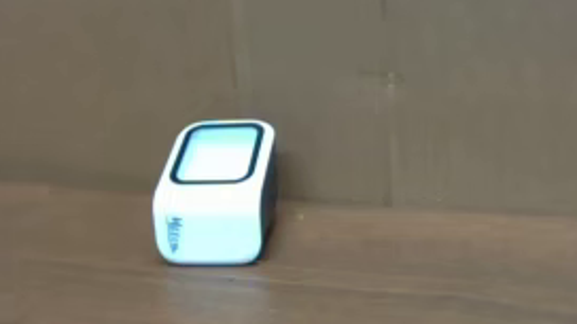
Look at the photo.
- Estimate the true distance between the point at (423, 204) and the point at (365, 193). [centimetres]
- 5.7 centimetres
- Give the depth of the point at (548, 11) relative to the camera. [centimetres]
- 55.4 centimetres
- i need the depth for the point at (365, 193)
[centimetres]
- 66.9 centimetres
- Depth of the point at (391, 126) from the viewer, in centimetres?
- 63.5 centimetres
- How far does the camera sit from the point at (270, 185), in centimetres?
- 60.3 centimetres
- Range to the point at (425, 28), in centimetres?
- 59.4 centimetres
